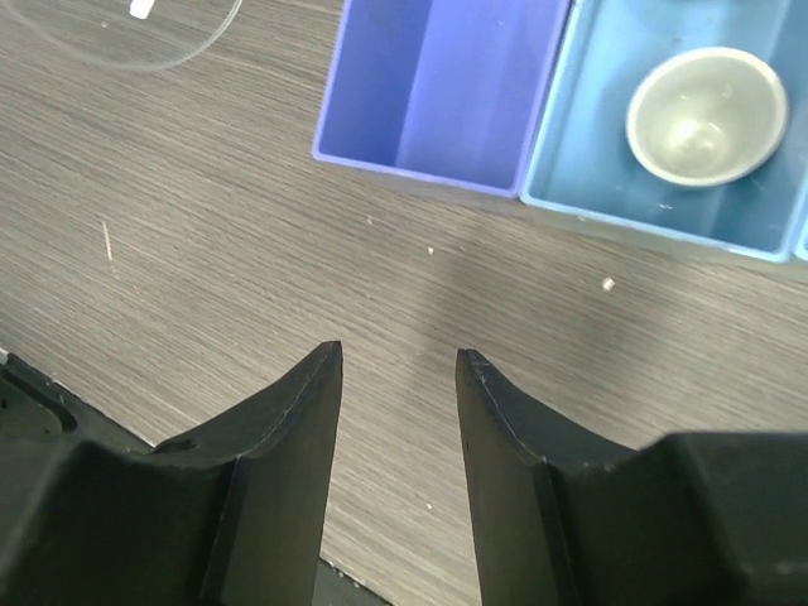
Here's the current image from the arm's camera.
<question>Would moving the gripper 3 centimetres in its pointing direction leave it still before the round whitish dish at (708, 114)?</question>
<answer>Yes.</answer>
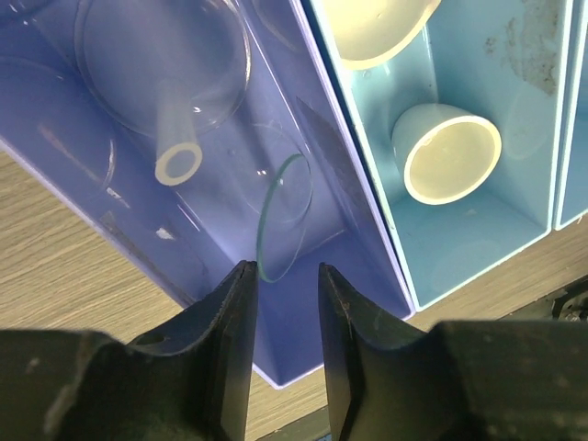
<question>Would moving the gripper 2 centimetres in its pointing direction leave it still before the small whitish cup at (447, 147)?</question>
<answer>Yes.</answer>
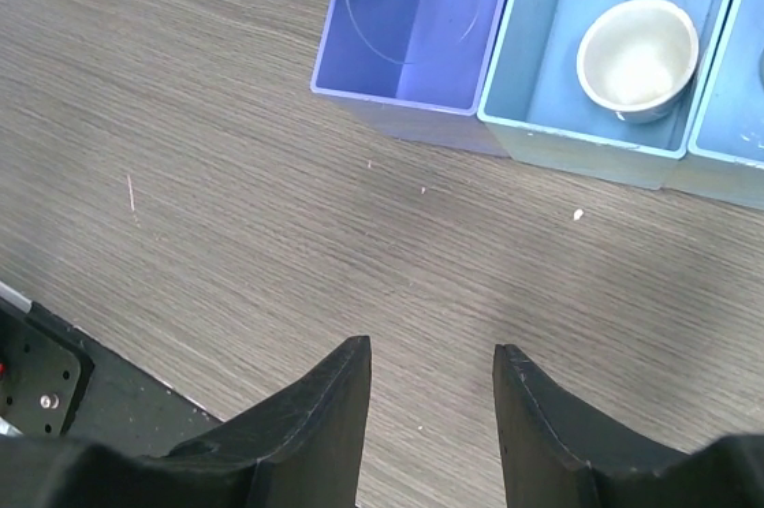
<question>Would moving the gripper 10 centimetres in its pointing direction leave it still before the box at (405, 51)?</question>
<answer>Yes.</answer>
